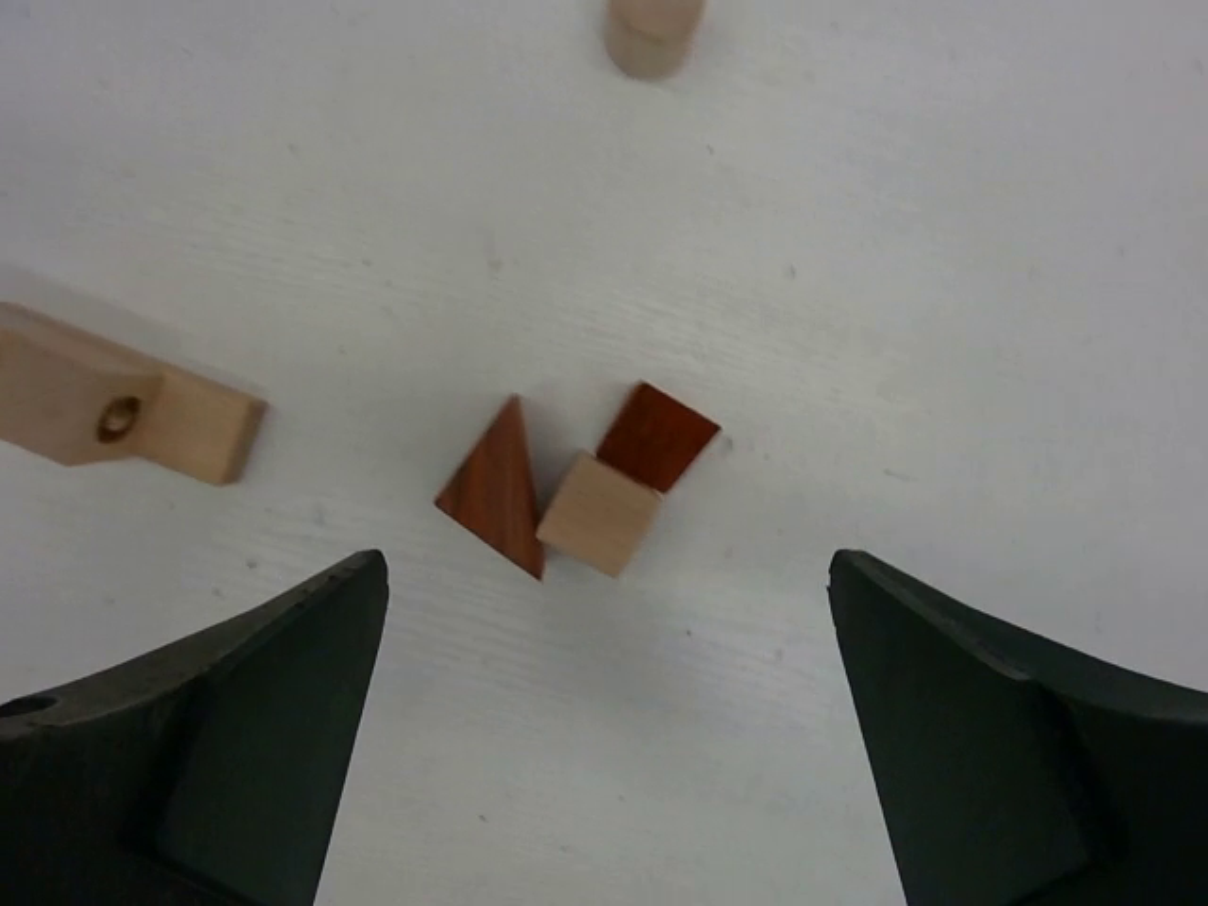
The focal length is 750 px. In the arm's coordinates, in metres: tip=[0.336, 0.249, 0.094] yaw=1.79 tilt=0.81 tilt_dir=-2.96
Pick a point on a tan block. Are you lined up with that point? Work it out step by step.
Tan block: pixel (597, 520)
Where the gripper would land if lowered vertically: (603, 505)
Offset right in the picture ≈ -0.002 m
Offset up in the picture ≈ -0.005 m
Picture right, in the arm's axes = (cos(yaw), sin(yaw)) = (cos(1.79), sin(1.79)) = (-0.217, 0.976)
Picture up, in the arm's axes = (-sin(yaw), cos(yaw)) = (-0.976, -0.217)
Move = offset right × picture right + offset up × picture up = -0.002 × (-0.217, 0.976) + (-0.005) × (-0.976, -0.217) = (0.005, -0.001) m
New position = tip + move = (0.336, 0.249) + (0.005, -0.001) = (0.341, 0.248) m
Distance to move = √(0.005² + (-0.001)²) = 0.005 m
Lined up (within 0.02 m)? 0.005 < 0.02, so yes
